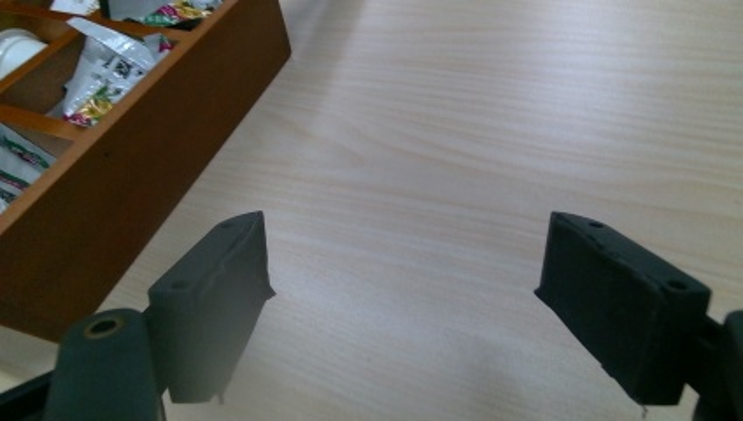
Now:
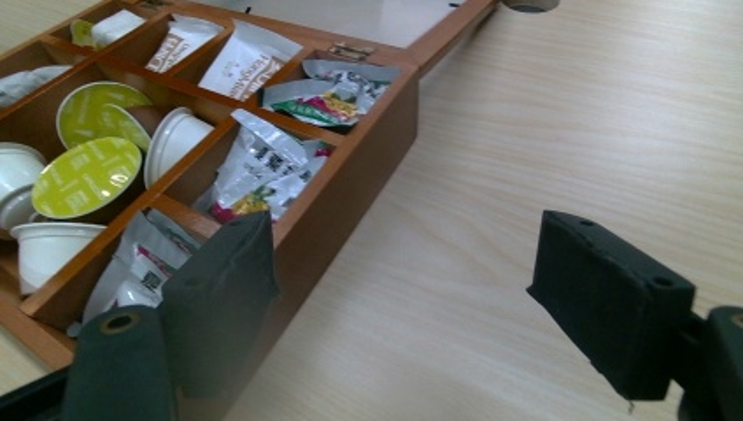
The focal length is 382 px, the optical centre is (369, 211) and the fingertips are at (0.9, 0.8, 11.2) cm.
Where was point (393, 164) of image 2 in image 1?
[267, 77]
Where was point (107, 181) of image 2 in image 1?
out of view
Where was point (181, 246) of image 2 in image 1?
[24, 157]
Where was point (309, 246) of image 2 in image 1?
[160, 141]
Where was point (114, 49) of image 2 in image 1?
out of view
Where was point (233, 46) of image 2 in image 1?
out of view
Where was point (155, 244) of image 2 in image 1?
out of view
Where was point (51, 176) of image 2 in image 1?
out of view
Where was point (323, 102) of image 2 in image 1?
[174, 11]
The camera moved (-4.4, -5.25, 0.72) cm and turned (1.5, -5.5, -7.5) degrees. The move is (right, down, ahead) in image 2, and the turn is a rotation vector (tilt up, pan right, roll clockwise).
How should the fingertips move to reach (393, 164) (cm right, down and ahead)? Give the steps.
Same point in image 1: (267, 77)
Lens distortion: small
Corrected for the turn = (267, 77) rotated by (-1.5, 5.5, 7.5) degrees = (323, 81)
Parallax in y = 81 - 164 = -83 px
Pixels from centre = 81 - 211 = -130 px
Depth = (focal length × move down - pixels from centre × move ahead) / parallax = (382 × (-5.25) - (-130) × 0.72) / (-83) = (-2005.5 - (-93.6)) / (-83) = -1911.9 / (-83) = 23.0 cm
Right of the camera = (x - centre x) × depth / focal length = (393 - 369) × 23.0 / 382 = 1.4 cm
Down from the camera = (y - centre y) × depth / focal length = (164 - 211) × 23.0 / 382 = -2.8 cm
Offset = (right, down, depth) - fingertips = (1.4, -2.8, 23.0) - (0.9, 0.8, 11.2) = (0.5, -3.6, 11.8) cm
Between the fingers? no
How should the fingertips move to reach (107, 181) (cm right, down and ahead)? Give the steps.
Same point in image 1: out of view, so can't triangulate
Depth by eye ≈ 18.9 cm
Right of the camera = (x - centre x) × depth / focal length = (107 - 369) × 18.9 / 382 = -13.0 cm
Down from the camera = (y - centre y) × depth / focal length = (181 - 211) × 18.9 / 382 = -1.5 cm
Offset = (right, down, depth) - fingertips = (-13.0, -1.5, 18.9) - (0.9, 0.8, 11.2) = (-13.9, -2.3, 7.7) cm
Between the fingers? no
